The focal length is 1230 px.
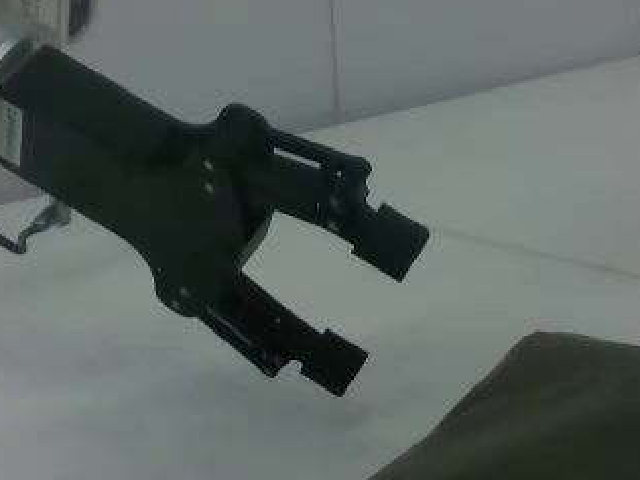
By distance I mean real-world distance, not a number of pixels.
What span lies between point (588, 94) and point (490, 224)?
0.421m

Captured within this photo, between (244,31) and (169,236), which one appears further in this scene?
(244,31)

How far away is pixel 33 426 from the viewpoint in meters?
0.489

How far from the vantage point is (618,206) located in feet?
2.456

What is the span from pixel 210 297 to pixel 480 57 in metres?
0.769

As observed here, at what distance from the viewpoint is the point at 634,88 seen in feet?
3.669

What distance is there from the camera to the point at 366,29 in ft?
3.520

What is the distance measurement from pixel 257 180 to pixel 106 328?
21.0 centimetres

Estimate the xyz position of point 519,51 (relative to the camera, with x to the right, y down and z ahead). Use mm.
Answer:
(188, -179, 1184)

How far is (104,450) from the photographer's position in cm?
46.2

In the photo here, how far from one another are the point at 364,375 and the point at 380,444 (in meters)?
0.067

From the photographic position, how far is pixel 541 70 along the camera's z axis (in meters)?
1.206

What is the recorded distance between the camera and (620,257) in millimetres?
652

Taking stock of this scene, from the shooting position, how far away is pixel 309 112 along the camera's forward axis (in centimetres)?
105.9

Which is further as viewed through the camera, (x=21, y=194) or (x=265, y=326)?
(x=21, y=194)

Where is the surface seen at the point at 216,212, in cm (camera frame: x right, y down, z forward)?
(-3.5, -0.9, 41.9)

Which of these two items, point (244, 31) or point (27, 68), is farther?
point (244, 31)

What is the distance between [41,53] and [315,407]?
17.2cm

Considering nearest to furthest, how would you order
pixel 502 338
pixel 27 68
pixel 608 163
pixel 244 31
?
pixel 27 68 → pixel 502 338 → pixel 608 163 → pixel 244 31

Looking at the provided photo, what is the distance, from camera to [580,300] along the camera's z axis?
59.1 cm

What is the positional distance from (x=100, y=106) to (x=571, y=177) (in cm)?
47.8

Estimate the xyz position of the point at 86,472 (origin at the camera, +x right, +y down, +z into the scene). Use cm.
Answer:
(-8.5, 8.5, 44.5)

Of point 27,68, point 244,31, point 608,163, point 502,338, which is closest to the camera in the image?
point 27,68
